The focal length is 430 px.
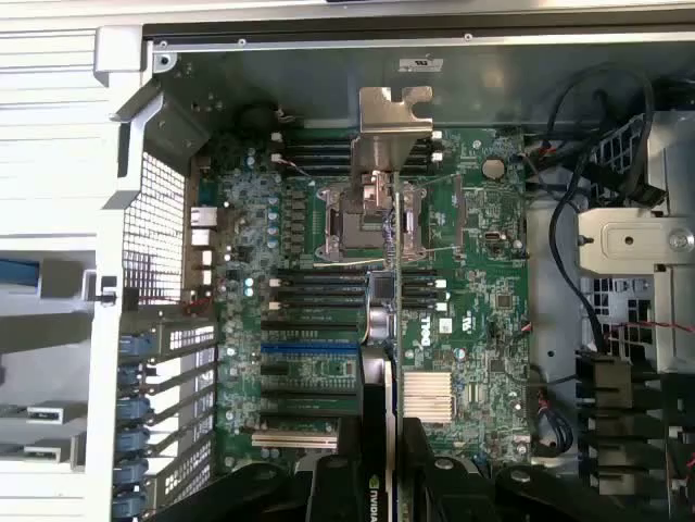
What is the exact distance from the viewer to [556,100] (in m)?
0.338

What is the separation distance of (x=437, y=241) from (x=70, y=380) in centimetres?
38.4

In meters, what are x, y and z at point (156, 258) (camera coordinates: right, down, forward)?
(-0.145, -0.006, 0.326)

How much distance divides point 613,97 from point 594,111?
0.084ft

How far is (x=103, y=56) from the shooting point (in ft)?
0.877

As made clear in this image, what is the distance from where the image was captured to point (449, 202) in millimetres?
392

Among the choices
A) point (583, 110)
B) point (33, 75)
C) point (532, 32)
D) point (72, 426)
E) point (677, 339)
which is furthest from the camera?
point (33, 75)

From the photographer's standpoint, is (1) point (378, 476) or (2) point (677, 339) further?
(2) point (677, 339)

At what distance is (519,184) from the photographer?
0.389 metres

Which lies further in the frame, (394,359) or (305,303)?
(305,303)

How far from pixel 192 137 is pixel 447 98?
20.9 cm

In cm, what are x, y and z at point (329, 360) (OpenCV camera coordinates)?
(-1.6, 8.6, 39.1)

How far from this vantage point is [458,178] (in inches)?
15.49

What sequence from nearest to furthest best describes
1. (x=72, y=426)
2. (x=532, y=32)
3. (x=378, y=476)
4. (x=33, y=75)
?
(x=378, y=476) → (x=532, y=32) → (x=72, y=426) → (x=33, y=75)

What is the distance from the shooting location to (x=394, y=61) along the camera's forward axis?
11.37 inches

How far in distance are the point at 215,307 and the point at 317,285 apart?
0.326 ft

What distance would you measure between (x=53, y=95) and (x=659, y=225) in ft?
1.917

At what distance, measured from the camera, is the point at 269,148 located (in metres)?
0.410

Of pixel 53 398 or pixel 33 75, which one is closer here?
pixel 53 398

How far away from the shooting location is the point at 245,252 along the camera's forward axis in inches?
15.75

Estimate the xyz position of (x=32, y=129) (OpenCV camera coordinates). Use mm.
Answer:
(-341, -147, 458)

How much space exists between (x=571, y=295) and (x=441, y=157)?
0.172m

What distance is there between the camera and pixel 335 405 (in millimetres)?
387
